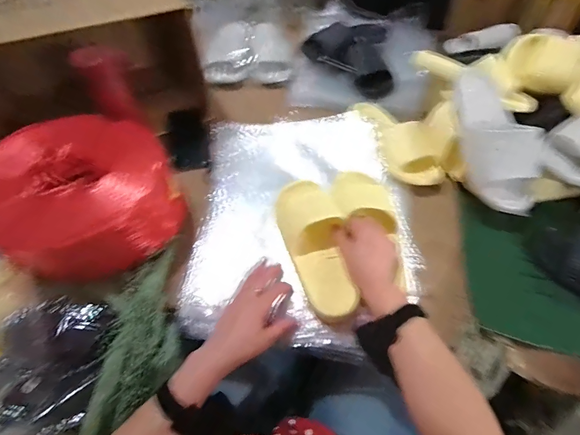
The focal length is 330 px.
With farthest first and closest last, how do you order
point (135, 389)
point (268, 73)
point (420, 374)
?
point (268, 73)
point (135, 389)
point (420, 374)

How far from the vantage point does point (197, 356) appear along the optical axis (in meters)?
0.436

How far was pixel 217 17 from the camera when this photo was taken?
1124 mm

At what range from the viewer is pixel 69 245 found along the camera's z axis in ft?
1.586

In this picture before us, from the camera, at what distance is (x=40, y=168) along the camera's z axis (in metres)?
0.535

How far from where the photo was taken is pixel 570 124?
0.557 m

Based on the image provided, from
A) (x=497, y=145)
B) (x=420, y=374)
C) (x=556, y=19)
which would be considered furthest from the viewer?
(x=556, y=19)

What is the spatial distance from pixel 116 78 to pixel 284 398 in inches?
25.53

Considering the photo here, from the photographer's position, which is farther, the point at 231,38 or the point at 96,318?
the point at 231,38

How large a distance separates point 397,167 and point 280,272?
0.312m

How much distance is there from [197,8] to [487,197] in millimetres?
1025

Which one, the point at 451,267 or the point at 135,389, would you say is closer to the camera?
the point at 135,389

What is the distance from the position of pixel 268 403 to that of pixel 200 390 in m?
0.188

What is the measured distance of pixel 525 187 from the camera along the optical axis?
1.770 ft

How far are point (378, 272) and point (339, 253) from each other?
7.2 centimetres

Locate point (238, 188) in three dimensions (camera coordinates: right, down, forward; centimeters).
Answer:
(-9.2, -5.3, 61.5)

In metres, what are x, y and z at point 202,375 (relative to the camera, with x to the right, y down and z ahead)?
(-0.108, 0.196, 0.423)

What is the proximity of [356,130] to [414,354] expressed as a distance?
0.431 m

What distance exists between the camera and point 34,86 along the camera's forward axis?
837 millimetres

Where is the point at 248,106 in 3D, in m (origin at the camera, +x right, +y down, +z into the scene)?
(-0.122, -0.340, 1.026)

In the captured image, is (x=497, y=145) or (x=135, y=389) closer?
(x=135, y=389)

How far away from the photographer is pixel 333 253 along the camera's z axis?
21.25 inches

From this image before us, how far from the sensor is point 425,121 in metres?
0.652
